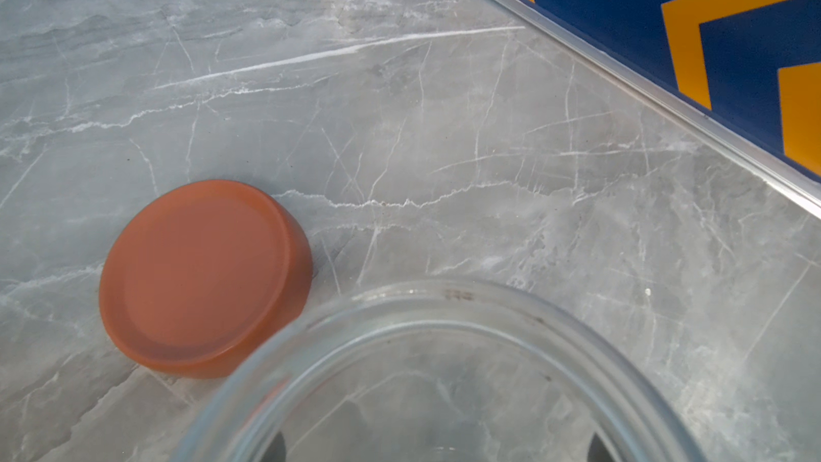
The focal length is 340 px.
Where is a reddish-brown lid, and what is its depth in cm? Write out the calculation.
Pixel: (208, 264)
Opposite edges: (143, 209), (258, 345)
Size in pixels = sqrt((258 - 143)**2 + (345 - 209)**2) = 178 px
Physical size ~ 8.1 cm
Distance from the camera = focal length * physical size / size in pixels = 340 * 8.1 / 178 = 15.5 cm
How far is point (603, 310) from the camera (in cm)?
16.2
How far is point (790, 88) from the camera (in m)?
0.220
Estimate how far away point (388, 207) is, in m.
0.180
